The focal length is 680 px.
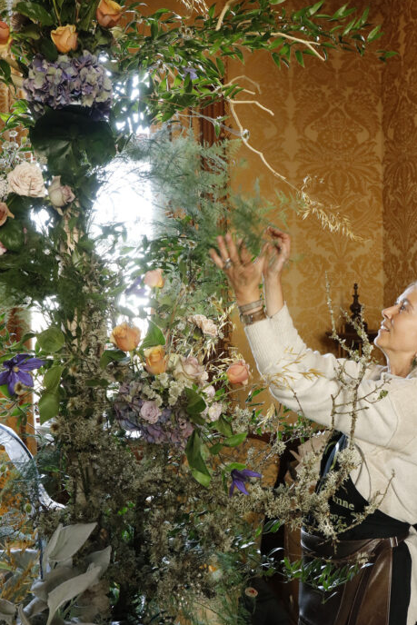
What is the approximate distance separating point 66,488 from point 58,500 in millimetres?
197

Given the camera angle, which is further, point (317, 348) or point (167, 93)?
point (317, 348)

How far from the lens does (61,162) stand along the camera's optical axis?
0.92 m

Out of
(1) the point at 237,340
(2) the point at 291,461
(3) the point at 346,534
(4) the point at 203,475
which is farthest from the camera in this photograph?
(1) the point at 237,340

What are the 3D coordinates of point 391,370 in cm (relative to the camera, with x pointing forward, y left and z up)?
(170, -46, -15)

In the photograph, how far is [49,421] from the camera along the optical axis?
1019mm

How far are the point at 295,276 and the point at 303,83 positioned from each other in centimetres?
120

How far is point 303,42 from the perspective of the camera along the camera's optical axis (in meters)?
1.11

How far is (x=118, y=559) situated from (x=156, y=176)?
582 mm

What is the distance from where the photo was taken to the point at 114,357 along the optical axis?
3.09ft

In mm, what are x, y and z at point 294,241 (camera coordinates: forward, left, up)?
(4219, -534, 439)

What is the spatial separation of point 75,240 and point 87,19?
308mm

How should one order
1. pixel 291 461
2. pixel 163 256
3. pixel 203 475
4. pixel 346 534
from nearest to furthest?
pixel 203 475 < pixel 163 256 < pixel 346 534 < pixel 291 461

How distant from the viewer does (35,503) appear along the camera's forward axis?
1012 mm

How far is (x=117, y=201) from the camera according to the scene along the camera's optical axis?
1.08m

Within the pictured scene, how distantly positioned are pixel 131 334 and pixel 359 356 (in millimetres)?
392

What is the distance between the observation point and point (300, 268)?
13.9 ft

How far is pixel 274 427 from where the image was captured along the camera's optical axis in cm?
106

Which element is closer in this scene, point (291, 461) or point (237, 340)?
point (291, 461)

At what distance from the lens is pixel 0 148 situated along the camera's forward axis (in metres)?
1.20

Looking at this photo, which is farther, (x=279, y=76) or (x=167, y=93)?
(x=279, y=76)

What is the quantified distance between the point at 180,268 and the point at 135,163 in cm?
17

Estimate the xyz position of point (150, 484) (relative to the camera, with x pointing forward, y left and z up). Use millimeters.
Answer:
(982, 84, -249)
